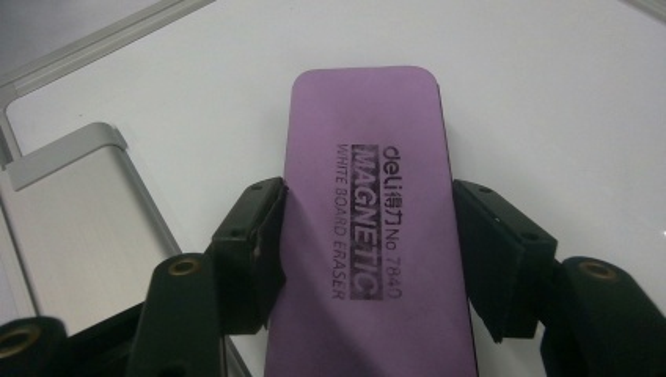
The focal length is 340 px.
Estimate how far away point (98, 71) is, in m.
0.17
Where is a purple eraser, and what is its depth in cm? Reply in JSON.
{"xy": [371, 316], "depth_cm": 7.6}
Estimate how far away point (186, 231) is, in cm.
13.0
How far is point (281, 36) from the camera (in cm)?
17.0
